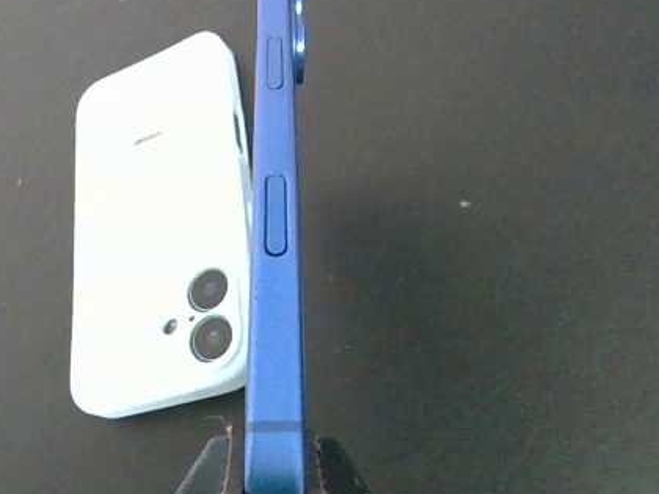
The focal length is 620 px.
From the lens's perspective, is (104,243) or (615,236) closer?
(615,236)

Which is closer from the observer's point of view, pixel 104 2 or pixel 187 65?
pixel 187 65

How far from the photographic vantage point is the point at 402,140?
0.711ft

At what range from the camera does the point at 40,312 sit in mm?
245

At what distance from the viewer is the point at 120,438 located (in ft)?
0.691

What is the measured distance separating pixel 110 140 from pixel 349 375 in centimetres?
14.2

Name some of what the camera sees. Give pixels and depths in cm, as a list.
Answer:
- pale blue phone case (157,212): 22.8 cm
- dark blue phone (273,237): 9.9 cm

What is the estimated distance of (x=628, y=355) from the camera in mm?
169

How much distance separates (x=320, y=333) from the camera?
200 mm

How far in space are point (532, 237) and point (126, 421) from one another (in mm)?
149

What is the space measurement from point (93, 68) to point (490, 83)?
0.188 metres

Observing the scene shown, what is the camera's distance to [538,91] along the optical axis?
0.677 ft

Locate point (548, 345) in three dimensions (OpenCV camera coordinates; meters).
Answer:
(0.060, 0.027, 0.176)

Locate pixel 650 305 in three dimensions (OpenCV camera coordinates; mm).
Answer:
(85, 16, 172)

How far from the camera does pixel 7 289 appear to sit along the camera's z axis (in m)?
0.257

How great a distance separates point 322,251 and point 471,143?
6.0 cm

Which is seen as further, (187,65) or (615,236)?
(187,65)

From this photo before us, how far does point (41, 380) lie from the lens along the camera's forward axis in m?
0.232
